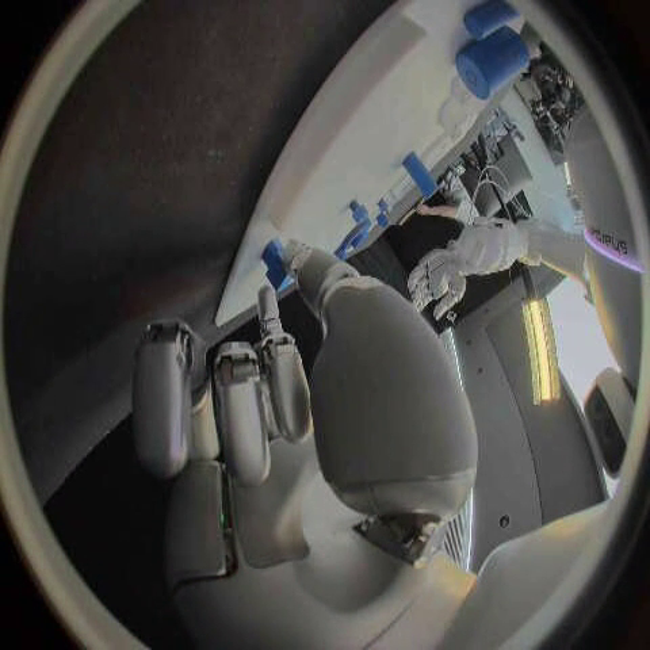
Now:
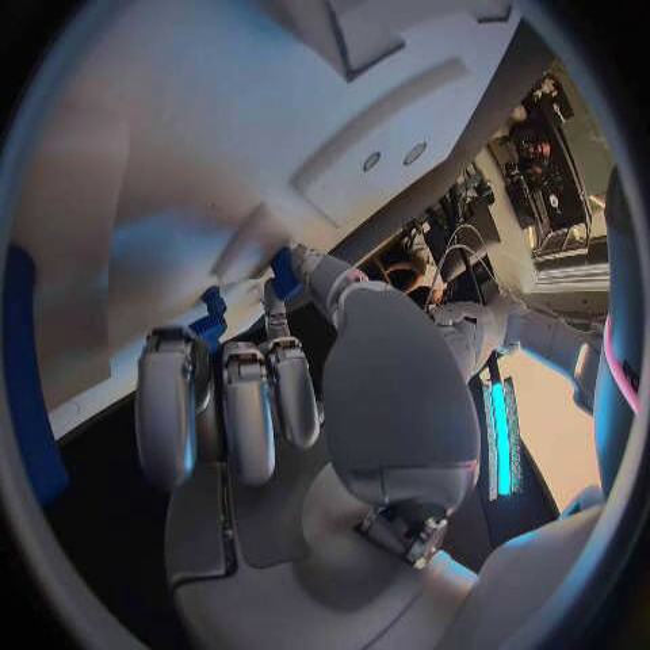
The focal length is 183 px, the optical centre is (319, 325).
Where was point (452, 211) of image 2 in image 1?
[482, 155]
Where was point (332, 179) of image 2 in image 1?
[431, 154]
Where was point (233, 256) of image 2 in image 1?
[397, 183]
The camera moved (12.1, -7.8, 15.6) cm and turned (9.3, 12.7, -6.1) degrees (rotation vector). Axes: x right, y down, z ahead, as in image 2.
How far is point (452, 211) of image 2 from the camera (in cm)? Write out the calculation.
Same point in image 1: (482, 155)
Lens distortion: too large to triangulate
Estimated depth ≈ 49.6 cm
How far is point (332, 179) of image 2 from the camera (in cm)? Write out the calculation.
Same point in image 1: (431, 154)
Lens distortion: too large to triangulate
Estimated depth ≈ 8.7 cm
